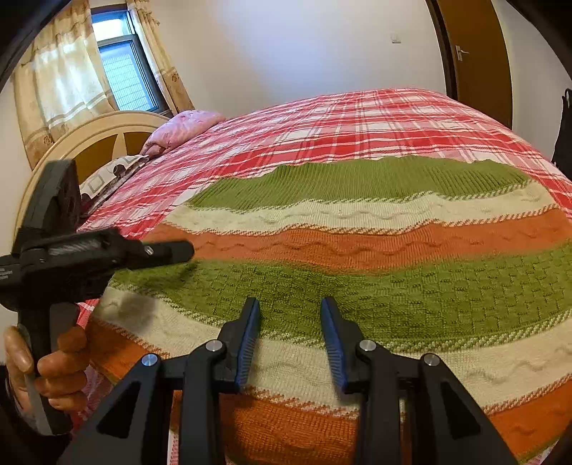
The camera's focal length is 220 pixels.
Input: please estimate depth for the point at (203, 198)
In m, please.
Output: 0.255
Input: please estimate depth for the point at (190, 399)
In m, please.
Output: 0.048
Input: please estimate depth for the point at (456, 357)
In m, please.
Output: 0.067
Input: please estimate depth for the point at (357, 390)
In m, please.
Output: 0.065
